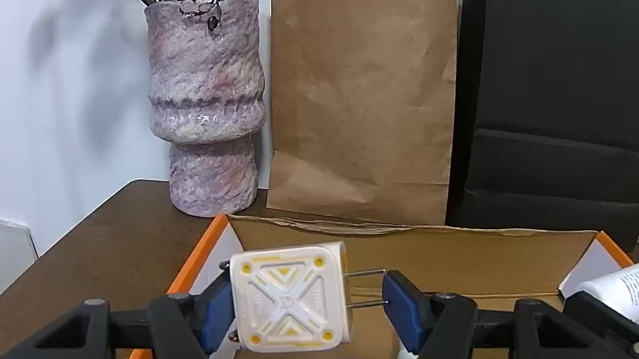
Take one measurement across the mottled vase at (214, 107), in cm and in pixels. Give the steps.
Actual size ≈ 12.3 cm
Edge pixels: (151, 110), (264, 105)
Apparent size = √((264 - 151)² + (110 - 105)²) = 113 px
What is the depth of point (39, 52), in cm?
50.1
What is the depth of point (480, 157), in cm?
35.5
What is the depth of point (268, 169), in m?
0.487
